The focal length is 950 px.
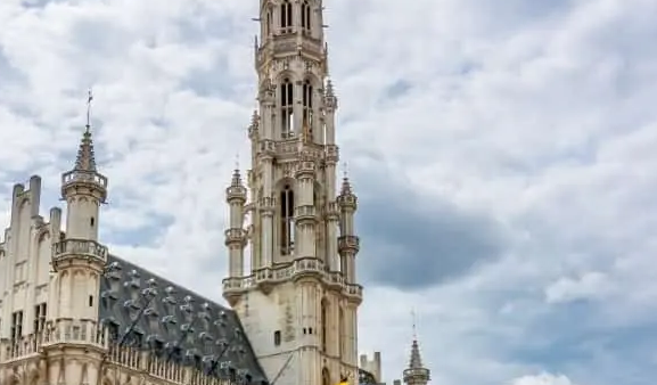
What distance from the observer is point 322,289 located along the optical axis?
70.4 m

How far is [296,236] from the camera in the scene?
71326 mm

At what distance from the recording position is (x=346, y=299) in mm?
73943

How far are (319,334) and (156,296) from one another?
1337 centimetres

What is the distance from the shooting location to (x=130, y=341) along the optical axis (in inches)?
2083

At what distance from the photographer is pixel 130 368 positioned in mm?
50078

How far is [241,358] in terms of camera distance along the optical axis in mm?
66105

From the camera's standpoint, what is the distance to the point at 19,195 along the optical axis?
55.2 m

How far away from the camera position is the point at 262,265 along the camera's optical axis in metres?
71.9

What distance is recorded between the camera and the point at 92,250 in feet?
162

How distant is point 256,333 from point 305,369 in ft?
20.8

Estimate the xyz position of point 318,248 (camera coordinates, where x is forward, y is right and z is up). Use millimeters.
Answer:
(71796, -840, -4319)

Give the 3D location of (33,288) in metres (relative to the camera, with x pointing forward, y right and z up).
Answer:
(51.02, -16.30, -5.28)

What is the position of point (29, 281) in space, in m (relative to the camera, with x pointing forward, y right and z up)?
(51.59, -16.73, -4.96)

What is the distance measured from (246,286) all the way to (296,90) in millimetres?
17681
